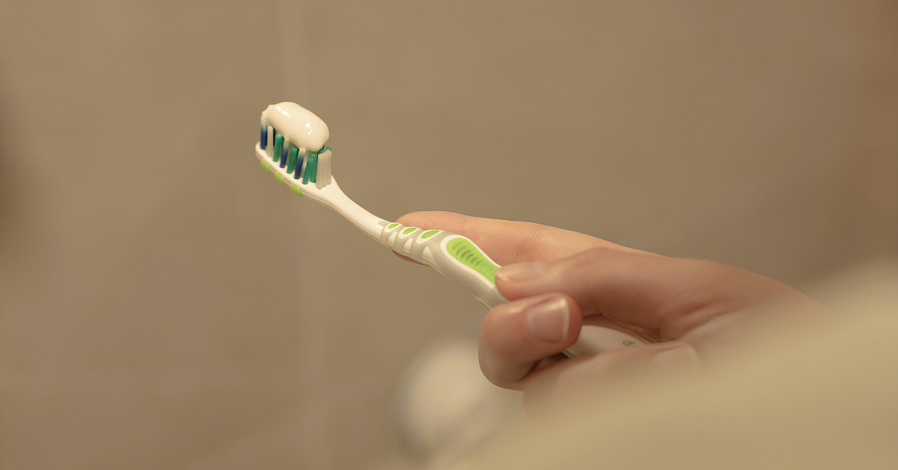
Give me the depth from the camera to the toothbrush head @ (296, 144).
8.5 inches
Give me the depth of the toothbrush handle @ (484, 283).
6.4 inches
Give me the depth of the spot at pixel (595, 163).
11.3 inches
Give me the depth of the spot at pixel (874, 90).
11.7 inches
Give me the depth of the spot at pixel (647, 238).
11.6 inches
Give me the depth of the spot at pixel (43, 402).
10.0 inches
